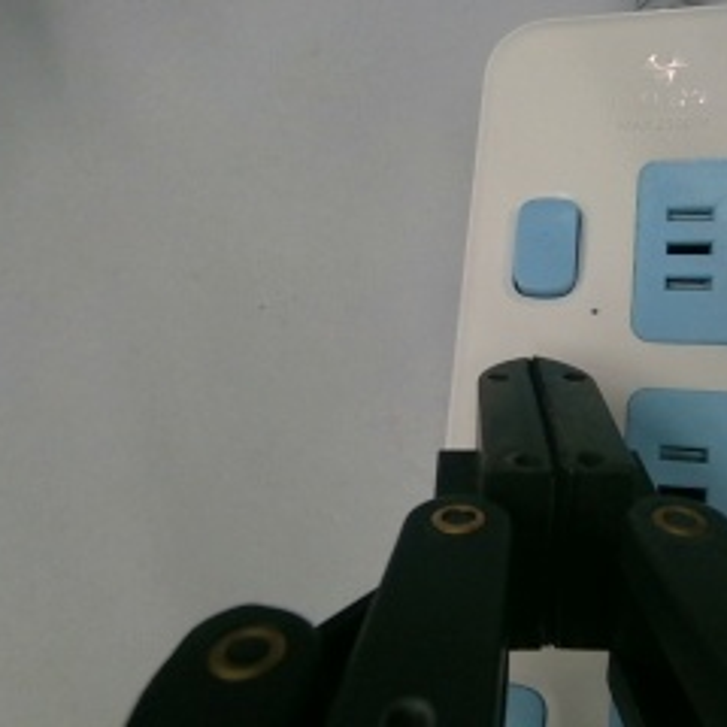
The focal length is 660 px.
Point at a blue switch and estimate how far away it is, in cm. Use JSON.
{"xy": [546, 255], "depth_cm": 12.0}
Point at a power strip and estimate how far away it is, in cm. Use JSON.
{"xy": [670, 265], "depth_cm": 11.4}
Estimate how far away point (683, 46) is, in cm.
12.3
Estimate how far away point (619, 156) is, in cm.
12.1
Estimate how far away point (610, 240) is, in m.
0.118
